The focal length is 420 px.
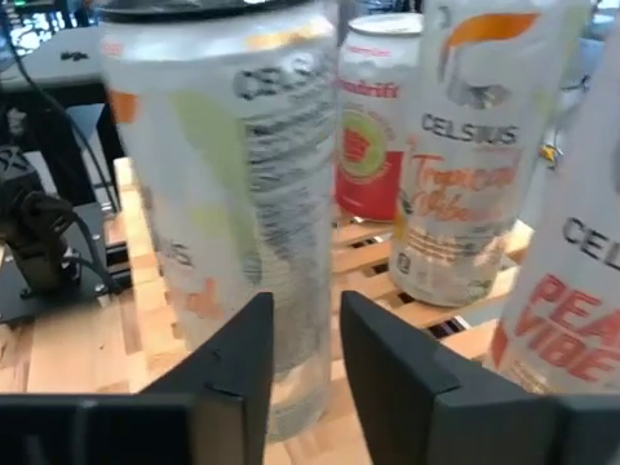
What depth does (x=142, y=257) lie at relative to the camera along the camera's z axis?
26.4cm

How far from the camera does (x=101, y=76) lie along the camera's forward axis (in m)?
0.734

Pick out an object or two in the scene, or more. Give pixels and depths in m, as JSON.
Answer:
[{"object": "red-labelled can", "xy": [377, 118], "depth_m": 0.247}]

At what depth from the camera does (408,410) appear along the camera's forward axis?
6.7 cm

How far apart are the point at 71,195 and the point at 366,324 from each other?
37.33 inches

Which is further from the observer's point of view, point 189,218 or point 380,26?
point 380,26

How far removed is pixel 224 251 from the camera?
0.350 ft

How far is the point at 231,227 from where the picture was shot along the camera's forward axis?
103 mm

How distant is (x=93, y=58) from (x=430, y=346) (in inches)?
37.99

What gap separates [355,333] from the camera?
9.1cm

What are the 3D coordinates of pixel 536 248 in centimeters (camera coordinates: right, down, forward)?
(6.7, 0.5, 13.0)

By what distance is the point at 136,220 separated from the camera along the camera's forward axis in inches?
11.87

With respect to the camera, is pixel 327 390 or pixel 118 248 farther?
pixel 118 248

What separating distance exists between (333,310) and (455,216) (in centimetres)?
8.0

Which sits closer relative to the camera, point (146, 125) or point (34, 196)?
point (146, 125)

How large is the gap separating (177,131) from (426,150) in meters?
0.128

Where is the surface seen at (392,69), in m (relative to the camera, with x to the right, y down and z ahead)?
(0.044, -0.088, 0.230)

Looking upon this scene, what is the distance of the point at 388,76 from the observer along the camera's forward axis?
0.233 metres
